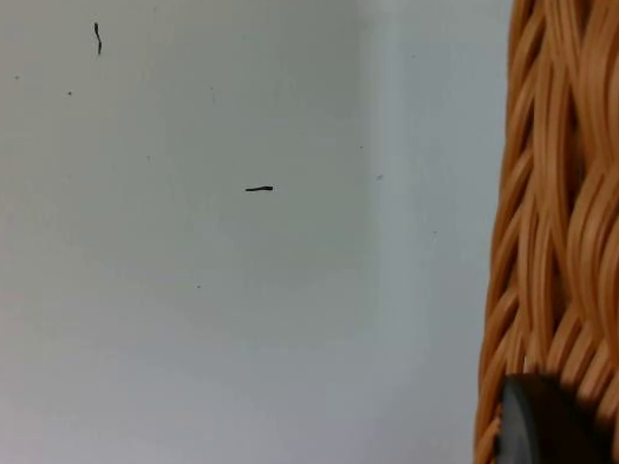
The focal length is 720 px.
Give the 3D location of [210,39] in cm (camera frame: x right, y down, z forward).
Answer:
(-4.6, -8.9, 33.5)

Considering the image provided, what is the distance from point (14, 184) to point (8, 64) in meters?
0.05

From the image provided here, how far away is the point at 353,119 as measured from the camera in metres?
0.37

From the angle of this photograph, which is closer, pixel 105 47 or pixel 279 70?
pixel 105 47

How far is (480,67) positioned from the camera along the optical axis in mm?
396

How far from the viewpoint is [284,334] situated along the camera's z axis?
37.4cm

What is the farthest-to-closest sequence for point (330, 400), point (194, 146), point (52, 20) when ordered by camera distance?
point (330, 400)
point (194, 146)
point (52, 20)

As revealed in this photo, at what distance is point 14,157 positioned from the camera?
0.31 meters

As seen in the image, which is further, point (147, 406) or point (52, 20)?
point (147, 406)

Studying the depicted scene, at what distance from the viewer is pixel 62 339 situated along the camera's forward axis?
330mm

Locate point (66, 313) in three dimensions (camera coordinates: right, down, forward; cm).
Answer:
(-11.0, 3.7, 32.9)

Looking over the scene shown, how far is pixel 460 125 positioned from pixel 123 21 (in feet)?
0.61

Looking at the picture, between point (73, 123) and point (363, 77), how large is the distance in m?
0.14

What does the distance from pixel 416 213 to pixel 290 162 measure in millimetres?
80

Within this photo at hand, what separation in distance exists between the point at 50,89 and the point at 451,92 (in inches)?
8.06

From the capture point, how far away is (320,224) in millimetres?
372

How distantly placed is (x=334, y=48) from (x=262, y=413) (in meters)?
0.19

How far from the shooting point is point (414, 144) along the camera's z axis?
38.6 cm

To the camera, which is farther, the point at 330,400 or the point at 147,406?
the point at 330,400

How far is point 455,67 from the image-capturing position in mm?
390

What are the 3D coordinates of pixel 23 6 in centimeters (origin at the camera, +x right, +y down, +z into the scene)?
(-12.0, -9.4, 30.2)

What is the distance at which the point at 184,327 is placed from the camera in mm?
352

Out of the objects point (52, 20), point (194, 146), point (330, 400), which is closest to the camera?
point (52, 20)
